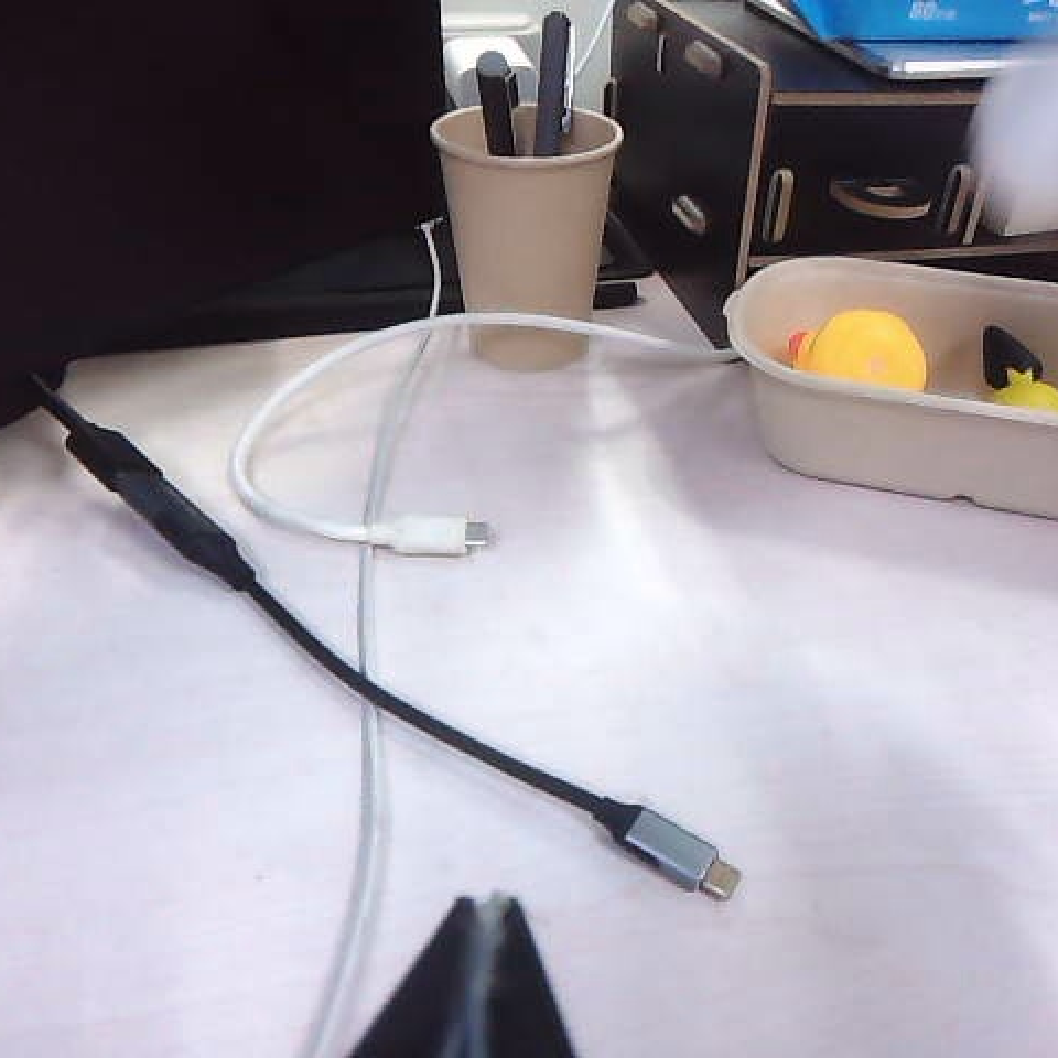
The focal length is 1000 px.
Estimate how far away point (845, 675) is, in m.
0.293
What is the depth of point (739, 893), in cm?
23.5
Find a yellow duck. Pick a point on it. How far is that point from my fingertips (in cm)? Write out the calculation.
Where the fingertips would meet: pixel (491, 932), depth ≈ 9.5 cm
Yellow duck: pixel (869, 351), depth ≈ 37.6 cm
Ahead = object depth - fingertip depth = 37.6 - 9.5 = 28.1 cm
Right of the fingertips ≈ 11.4 cm
Down from the fingertips ≈ -10.6 cm
Total distance = sqrt(ahead^2 + right^2 + down^2) = sqrt(28.1^2 + 11.4^2 + (-10.6)^2) = 32.1 cm
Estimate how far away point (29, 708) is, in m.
0.275
